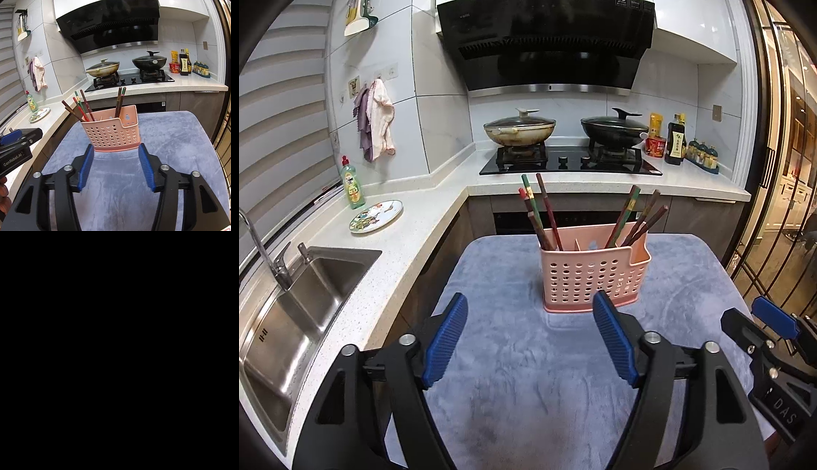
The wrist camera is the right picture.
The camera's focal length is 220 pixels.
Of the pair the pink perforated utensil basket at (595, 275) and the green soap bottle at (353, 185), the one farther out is the green soap bottle.
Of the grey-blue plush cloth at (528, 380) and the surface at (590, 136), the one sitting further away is the surface at (590, 136).
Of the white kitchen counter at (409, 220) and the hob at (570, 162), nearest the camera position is the white kitchen counter.
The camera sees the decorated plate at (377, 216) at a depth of 0.60 meters.
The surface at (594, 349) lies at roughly 0.32 meters from the camera.
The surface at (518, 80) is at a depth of 0.95 meters.
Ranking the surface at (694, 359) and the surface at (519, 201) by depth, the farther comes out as the surface at (519, 201).
